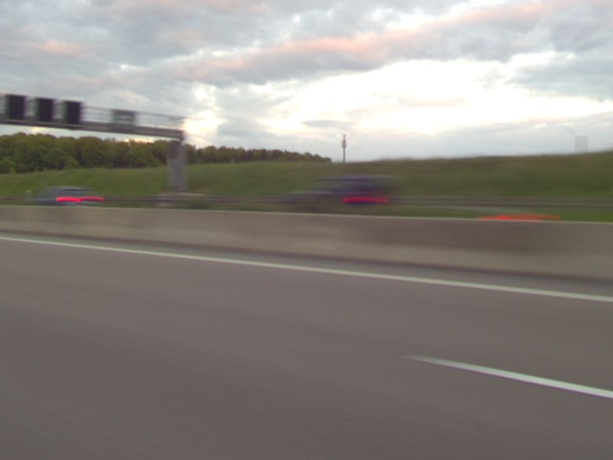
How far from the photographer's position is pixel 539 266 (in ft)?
32.7

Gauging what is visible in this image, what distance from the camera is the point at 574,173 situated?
110 feet

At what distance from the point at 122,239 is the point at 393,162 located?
99.5 ft

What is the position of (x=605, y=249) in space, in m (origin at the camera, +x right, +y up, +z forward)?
(4.18, -0.27, 9.47)

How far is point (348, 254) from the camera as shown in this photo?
12.4 m

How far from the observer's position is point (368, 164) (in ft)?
145

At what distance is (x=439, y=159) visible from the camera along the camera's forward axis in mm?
41374

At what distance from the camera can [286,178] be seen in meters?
47.2

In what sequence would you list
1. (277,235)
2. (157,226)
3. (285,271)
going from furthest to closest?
1. (157,226)
2. (277,235)
3. (285,271)

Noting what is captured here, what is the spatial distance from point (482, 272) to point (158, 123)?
4192 cm

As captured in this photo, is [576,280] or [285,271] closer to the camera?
[576,280]

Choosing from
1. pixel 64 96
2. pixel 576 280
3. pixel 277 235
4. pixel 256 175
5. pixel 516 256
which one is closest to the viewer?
pixel 576 280

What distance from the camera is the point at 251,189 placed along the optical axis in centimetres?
4836

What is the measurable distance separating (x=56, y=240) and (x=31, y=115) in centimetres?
2667

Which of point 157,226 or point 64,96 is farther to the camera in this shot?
point 64,96

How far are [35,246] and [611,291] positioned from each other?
13.6 metres

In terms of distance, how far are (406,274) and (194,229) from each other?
6394 mm

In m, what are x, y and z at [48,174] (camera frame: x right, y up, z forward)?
(-28.21, 5.96, 74.86)

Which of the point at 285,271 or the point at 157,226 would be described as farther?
the point at 157,226

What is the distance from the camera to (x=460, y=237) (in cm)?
1099

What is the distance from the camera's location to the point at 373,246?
12.2m

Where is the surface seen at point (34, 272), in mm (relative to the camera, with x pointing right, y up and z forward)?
(-4716, -700, 12028)

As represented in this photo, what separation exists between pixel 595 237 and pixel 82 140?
4022 cm
